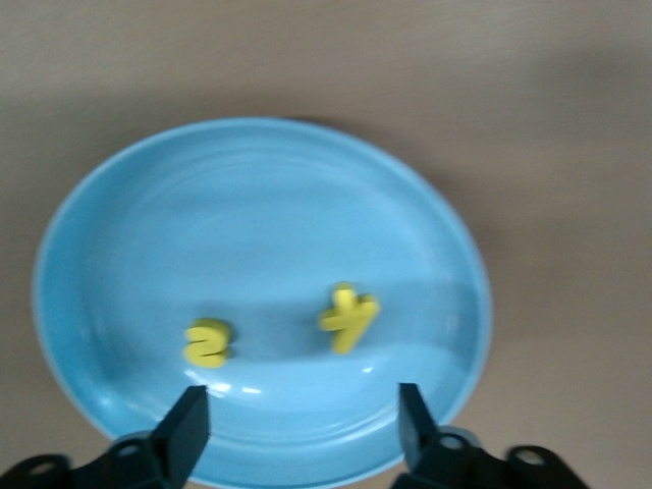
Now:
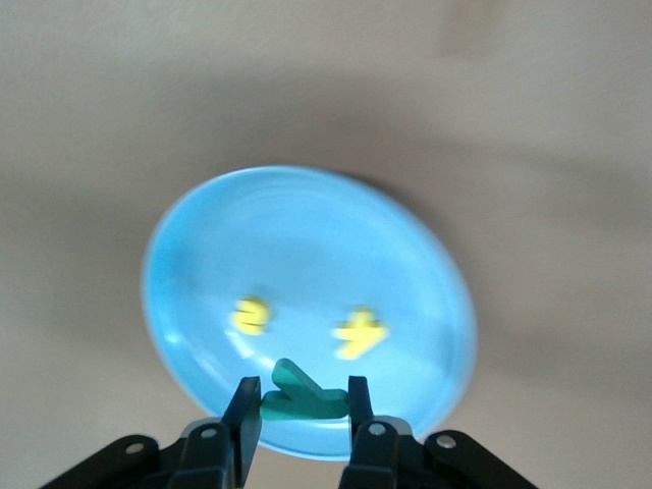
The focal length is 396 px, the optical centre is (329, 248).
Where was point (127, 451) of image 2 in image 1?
on the gripper
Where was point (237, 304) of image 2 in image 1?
[186, 335]
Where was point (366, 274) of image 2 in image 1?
[335, 242]
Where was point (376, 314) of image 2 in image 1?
[362, 287]
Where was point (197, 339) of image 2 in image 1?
[146, 398]
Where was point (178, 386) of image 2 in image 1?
hidden
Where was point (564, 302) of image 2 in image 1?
[571, 200]
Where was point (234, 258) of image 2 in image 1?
[161, 277]
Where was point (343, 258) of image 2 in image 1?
[302, 230]
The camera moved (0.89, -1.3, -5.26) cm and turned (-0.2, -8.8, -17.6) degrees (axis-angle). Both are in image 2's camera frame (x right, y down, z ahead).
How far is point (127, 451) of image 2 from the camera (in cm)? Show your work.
Same point in image 1: it moves with the camera, so can't triangulate
Estimated depth ≈ 10.5 cm
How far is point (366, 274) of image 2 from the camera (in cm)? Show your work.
Same point in image 1: (335, 242)
Lens distortion: small
Corrected for the turn = (335, 242) rotated by (0.2, 8.8, 17.6) degrees = (397, 252)
Shift in x = 397 − 366 = 31 px
Pixels from centre = 397 − 329 = 68 px
Depth = (focal length × move right − pixels from centre × move ahead) ÷ shift = (396 × 0.89 − 68 × (-5.26)) ÷ 31 = (352.44 − (-357.68)) ÷ 31 = 710.12 ÷ 31 = 22.9 cm
